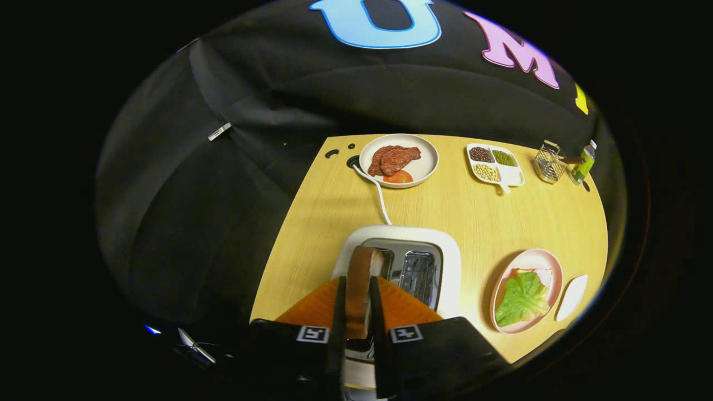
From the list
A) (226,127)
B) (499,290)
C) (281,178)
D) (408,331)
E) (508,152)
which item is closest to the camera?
(408,331)

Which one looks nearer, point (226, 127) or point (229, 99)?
point (229, 99)

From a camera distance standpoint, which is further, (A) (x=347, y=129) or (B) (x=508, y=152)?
(A) (x=347, y=129)

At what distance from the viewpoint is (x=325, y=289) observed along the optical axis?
0.390 ft

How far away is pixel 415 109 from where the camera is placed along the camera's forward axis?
0.465 meters

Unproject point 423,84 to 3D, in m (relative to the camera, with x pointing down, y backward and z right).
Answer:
(-0.396, -0.375, 0.173)

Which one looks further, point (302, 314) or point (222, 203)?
point (222, 203)

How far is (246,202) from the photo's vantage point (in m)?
0.688

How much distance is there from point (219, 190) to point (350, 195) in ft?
1.846

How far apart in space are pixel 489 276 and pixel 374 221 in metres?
0.273

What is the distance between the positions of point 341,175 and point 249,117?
0.491 metres

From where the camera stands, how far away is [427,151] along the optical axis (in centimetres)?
45.9

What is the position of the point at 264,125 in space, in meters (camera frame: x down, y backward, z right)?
(-0.375, -0.583, -0.384)

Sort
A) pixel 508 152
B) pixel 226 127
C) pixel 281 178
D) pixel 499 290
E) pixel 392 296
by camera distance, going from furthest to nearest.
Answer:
pixel 281 178, pixel 226 127, pixel 508 152, pixel 499 290, pixel 392 296

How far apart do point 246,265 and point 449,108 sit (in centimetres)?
104.0

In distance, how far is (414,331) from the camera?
6.2cm

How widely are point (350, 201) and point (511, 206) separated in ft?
1.273

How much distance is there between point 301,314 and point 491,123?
2.241ft

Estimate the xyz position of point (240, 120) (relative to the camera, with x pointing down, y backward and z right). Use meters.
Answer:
(-0.403, -0.534, -0.486)

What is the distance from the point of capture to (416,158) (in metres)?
0.454

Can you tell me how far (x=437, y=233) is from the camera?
0.166 m

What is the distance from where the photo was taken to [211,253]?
522 mm

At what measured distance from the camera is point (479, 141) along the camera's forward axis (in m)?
0.460
